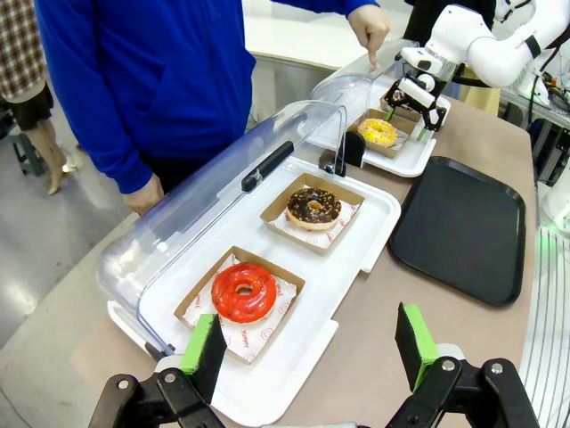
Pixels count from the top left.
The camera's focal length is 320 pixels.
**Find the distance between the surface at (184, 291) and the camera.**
Maybe 47.2 cm.

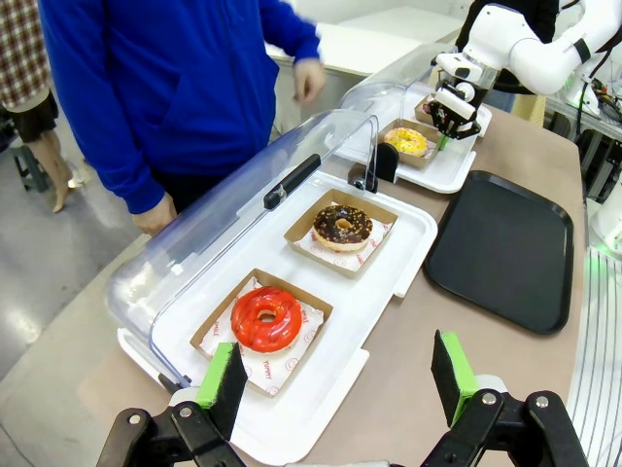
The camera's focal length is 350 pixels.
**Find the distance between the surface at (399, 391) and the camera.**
Maybe 40.4 cm.

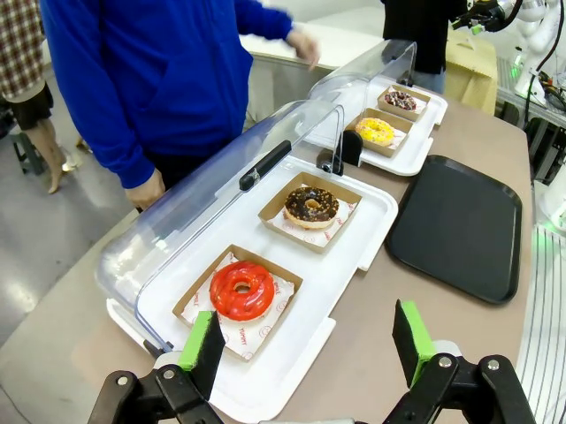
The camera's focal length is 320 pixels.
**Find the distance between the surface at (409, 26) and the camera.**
Maybe 98.5 cm.

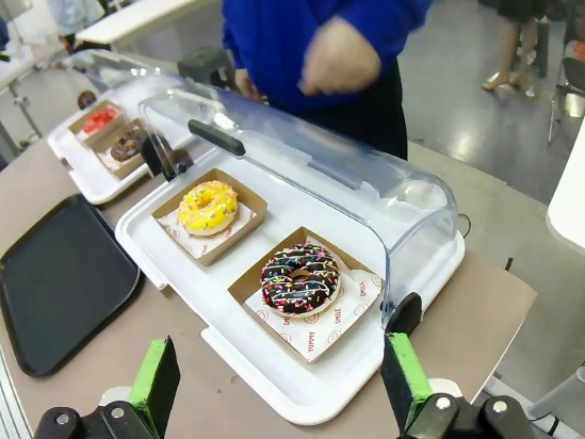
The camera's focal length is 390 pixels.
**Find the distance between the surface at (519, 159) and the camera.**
Maybe 180.9 cm.

